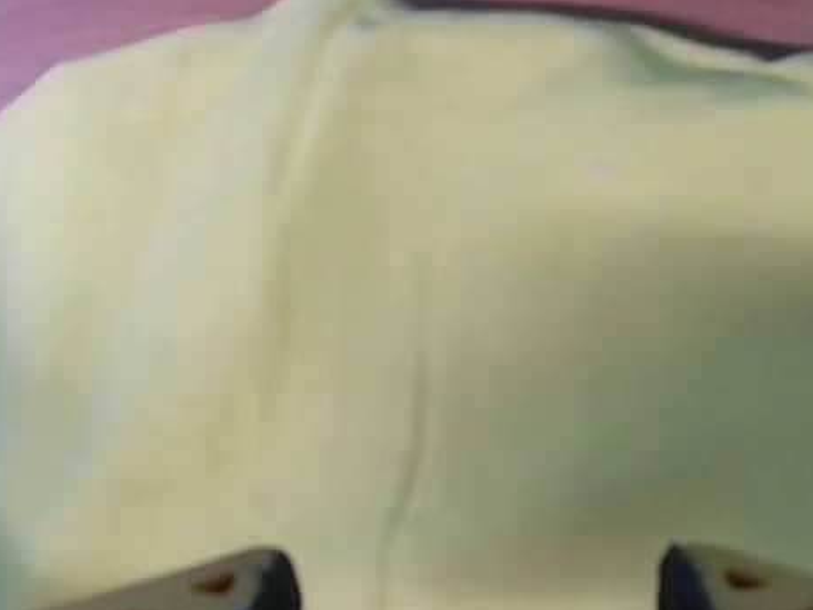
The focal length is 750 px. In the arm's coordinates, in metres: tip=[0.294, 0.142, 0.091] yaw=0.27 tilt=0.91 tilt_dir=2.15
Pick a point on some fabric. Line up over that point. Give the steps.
Fabric: pixel (468, 309)
Where the gripper would land: (615, 541)
Error right in the image ≈ -0.035 m
Error up in the image ≈ 0.058 m
Image right, in the arm's axes = (cos(yaw), sin(yaw)) = (cos(0.27), sin(0.27)) = (0.964, 0.267)
Image up, in the arm's axes = (-sin(yaw), cos(yaw)) = (-0.267, 0.964)
Move = error right * image right + error up * image up = -0.035 * (0.964, 0.267) + 0.058 * (-0.267, 0.964) = (-0.049, 0.047) m
New position = tip + move = (0.294, 0.142) + (-0.049, 0.047) = (0.245, 0.189) m
Distance to move = sqrt((-0.049)^2 + 0.047^2) = 0.068 m
Already lined up (within 0.02 m)? 0.068 >= 0.02, so no
